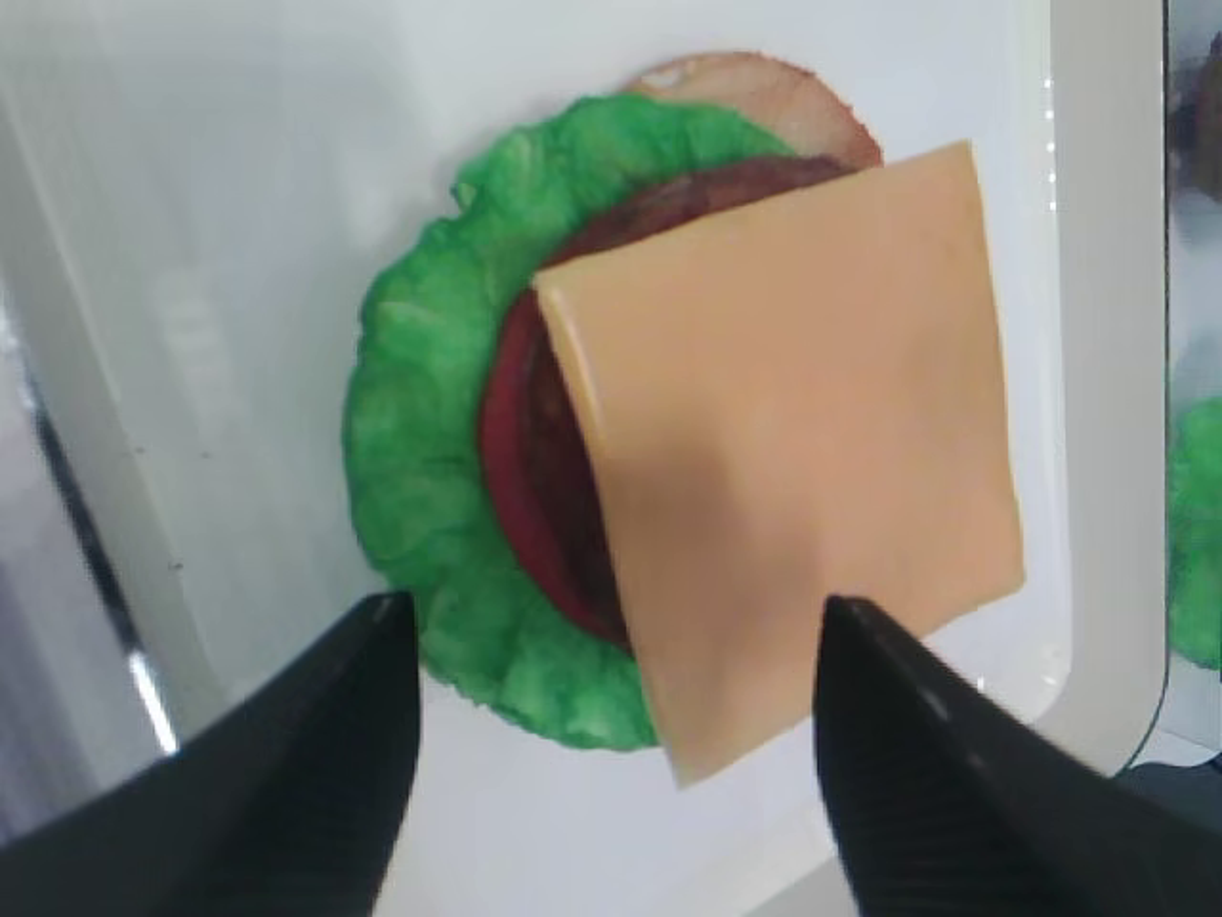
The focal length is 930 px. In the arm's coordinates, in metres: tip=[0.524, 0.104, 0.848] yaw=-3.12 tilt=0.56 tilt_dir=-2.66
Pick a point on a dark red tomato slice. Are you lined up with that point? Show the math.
Dark red tomato slice: at (512, 440)
Spot straight below the gripper: (490, 549)
Offset right in the picture ≈ 0.000 m
Offset up in the picture ≈ 0.019 m
Picture right, in the arm's axes = (cos(yaw), sin(yaw)) = (cos(-3.12), sin(-3.12)) = (-1.000, -0.022)
Picture up, in the arm's axes = (-sin(yaw), cos(yaw)) = (0.022, -1.000)
Move = offset right × picture right + offset up × picture up = 0.000 × (-1.000, -0.022) + 0.019 × (0.022, -1.000) = (0.000, -0.019) m
Target = tip + move = (0.524, 0.104) + (0.000, -0.019) = (0.524, 0.085) m
Length of the move = √(0.000² + (-0.019)²) = 0.019 m
Lined up (within 0.02 m)? 0.019 < 0.02, so yes
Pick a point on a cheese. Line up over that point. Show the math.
Cheese: at (783, 440)
Spot straight below the gripper: (490, 549)
Offset right in the picture ≈ 0.039 m
Offset up in the picture ≈ 0.019 m
Picture right, in the arm's axes = (cos(yaw), sin(yaw)) = (cos(-3.12), sin(-3.12)) = (-1.000, -0.022)
Picture up, in the arm's axes = (-sin(yaw), cos(yaw)) = (0.022, -1.000)
Move = offset right × picture right + offset up × picture up = 0.039 × (-1.000, -0.022) + 0.019 × (0.022, -1.000) = (-0.039, -0.020) m
Target = tip + move = (0.524, 0.104) + (-0.039, -0.020) = (0.485, 0.084) m
Length of the move = √((-0.039)² + (-0.020)²) = 0.044 m
Lined up to begin with (within 0.02 m)? 0.044 ≥ 0.02, so no
